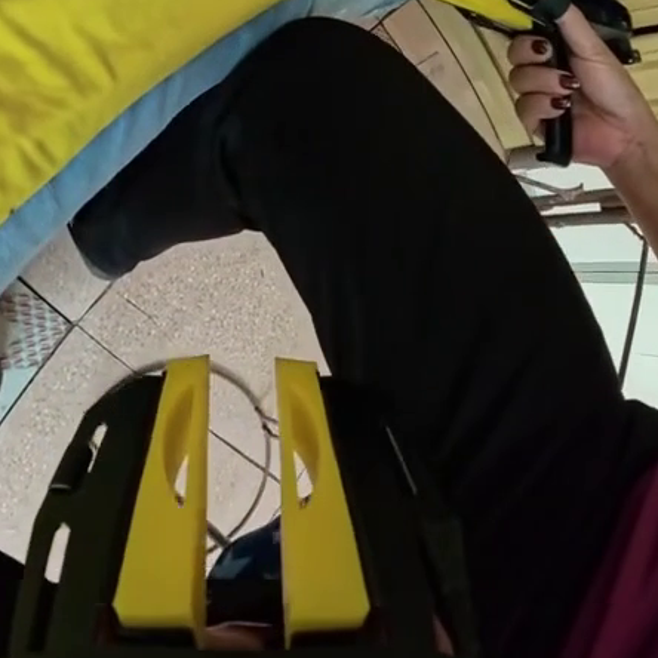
Is the camera closer to point (377, 206) than to point (86, 65)? Write 1 for yes and 0 for no.
Answer: 0
Between point (405, 120) and point (377, 206), what's the distance? Measure in cm. Leave out the unit.
Answer: 8.5
depth from camera for point (77, 39)
Measure in cm. Leave out the unit.
Answer: 19.1
Which is the more distant of point (405, 120) and point (264, 254)?
Answer: point (264, 254)
Give me the direct distance from point (387, 97) to point (86, 65). Measure in cm. Leave out the unit.
Answer: 24.9
Estimate depth: point (310, 211). Measure in cm. Leave out the unit.
Answer: 36.9
Taking 20 cm as the threshold, is point (387, 97) beyond it from the camera? Write 1 for yes and 0 for no.
Answer: 1
Tell me the distance between point (77, 39) and point (310, 211). Measure in cm. Leave out the unit.
Answer: 23.1
